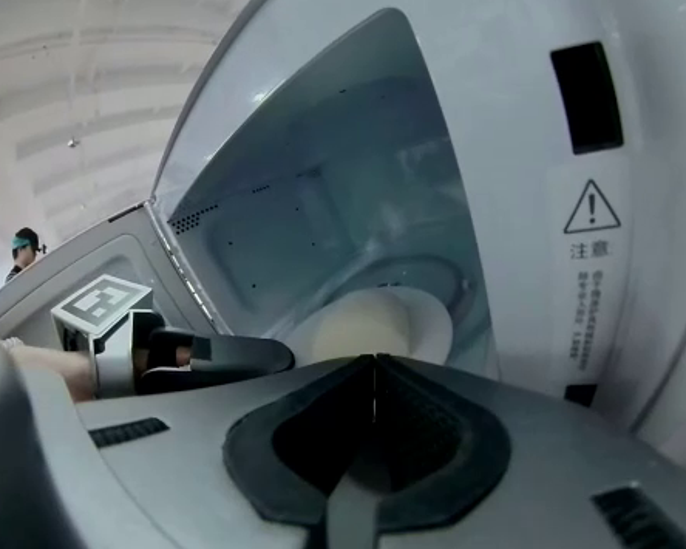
Between the point at 207,288 and the point at 274,348, what's closest to the camera? The point at 274,348.
Between the point at 427,218 and the point at 509,368, what's closest to the camera? The point at 509,368.
Between the point at 544,113 and the point at 164,269, what's closest to the camera? The point at 544,113.
How far away does the point at 390,260 sit from the point where this was shot? 0.330 m.
How far from the point at 390,260 is the point at 164,269? 0.282 m.
If you measured straight from the point at 207,288 to the point at 544,113 with a ruler, what would you get? 0.306 m.
